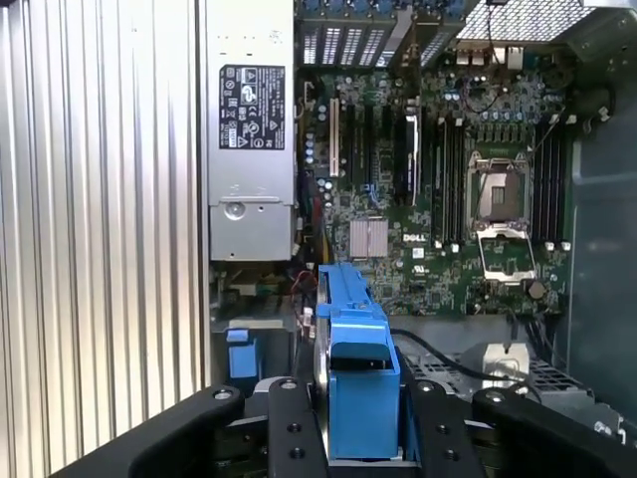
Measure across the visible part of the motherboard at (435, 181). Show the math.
Real size ≈ 28.1 cm
Edge pixels: (435, 70), (435, 313)
Size in pixels = 313 - 70 = 243 px
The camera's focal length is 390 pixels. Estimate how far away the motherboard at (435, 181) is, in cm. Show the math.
Distance = focal length * real size / size in pixels = 390 * 28.1 / 243 = 45.1 cm
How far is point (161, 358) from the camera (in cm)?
47.4
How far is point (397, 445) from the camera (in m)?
0.111
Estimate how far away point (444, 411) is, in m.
0.101
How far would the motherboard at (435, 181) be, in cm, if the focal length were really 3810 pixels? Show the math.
Distance = focal length * real size / size in pixels = 3810 * 28.1 / 243 = 440.6 cm
